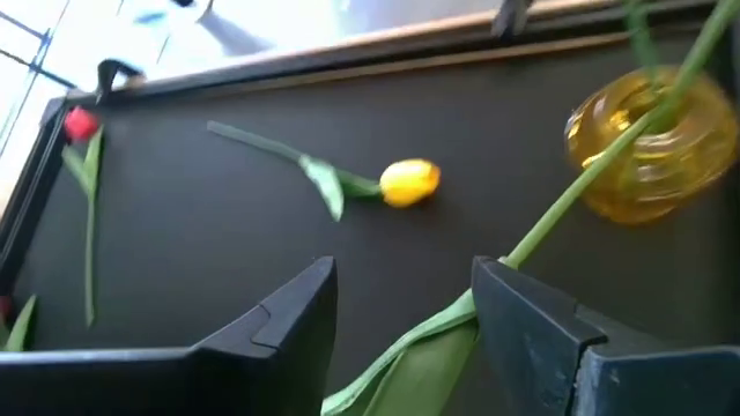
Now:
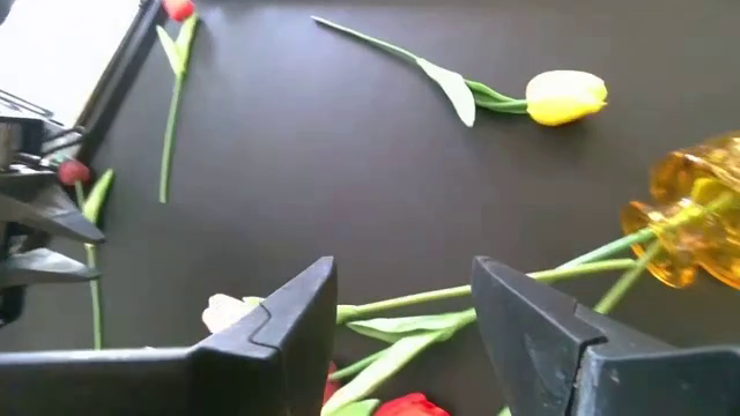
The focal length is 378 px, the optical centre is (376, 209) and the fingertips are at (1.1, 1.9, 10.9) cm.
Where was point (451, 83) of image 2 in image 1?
[325, 177]
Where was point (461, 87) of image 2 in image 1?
[333, 179]
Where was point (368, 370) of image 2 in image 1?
out of view
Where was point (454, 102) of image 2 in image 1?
[327, 195]
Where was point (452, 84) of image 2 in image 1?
[326, 178]
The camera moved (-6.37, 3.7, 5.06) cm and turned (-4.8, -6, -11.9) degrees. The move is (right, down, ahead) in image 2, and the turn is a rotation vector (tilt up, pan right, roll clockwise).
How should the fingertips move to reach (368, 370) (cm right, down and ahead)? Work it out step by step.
In image 1: out of view, so can't triangulate
Depth by eye ~ 25.0 cm
Right of the camera = (x - centre x) * depth / focal length = (368 - 376) * 25.0 / 378 = -0.5 cm
Down from the camera = (y - centre y) * depth / focal length = (370 - 209) * 25.0 / 378 = 10.6 cm
From the fingertips = (right, down, depth) - fingertips = (-0.5, 10.6, 25.0) - (1.1, 1.9, 10.9) = (-1.6, 8.7, 14.1) cm
Between the fingers? no
